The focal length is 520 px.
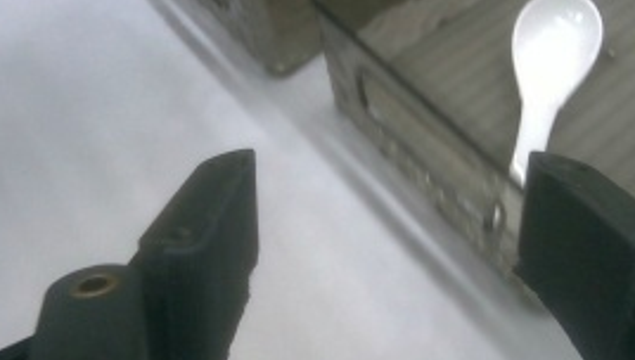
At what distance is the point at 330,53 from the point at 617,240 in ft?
0.576

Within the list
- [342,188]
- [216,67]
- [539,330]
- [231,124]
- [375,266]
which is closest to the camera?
[539,330]

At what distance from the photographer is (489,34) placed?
0.919 ft

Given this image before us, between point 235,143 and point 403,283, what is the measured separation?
0.114 meters

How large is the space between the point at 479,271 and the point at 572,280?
0.148 metres

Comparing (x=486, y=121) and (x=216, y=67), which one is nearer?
(x=486, y=121)

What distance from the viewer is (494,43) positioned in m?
0.276

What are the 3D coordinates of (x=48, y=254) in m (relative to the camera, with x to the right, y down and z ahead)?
(-0.131, 0.036, 0.260)

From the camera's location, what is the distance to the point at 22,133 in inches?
11.80

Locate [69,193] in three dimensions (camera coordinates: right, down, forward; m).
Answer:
(-0.129, 0.006, 0.275)

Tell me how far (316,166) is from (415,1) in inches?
3.93

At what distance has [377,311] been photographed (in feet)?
0.728

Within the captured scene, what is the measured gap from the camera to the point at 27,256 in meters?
0.261

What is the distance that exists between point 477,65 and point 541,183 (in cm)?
20.2

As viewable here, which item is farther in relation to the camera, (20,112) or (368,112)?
(20,112)

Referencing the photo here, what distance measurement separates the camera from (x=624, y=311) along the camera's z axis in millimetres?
69

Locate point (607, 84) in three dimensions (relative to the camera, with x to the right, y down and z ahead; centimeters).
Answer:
(14.9, -4.9, 25.3)

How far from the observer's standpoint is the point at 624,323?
2.72 inches

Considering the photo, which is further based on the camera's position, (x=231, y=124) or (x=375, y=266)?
(x=231, y=124)

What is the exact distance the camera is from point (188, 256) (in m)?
0.068

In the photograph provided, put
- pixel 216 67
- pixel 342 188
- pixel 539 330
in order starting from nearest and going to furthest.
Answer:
pixel 539 330, pixel 342 188, pixel 216 67

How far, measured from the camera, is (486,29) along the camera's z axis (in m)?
0.282

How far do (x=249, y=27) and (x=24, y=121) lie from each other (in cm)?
14.8
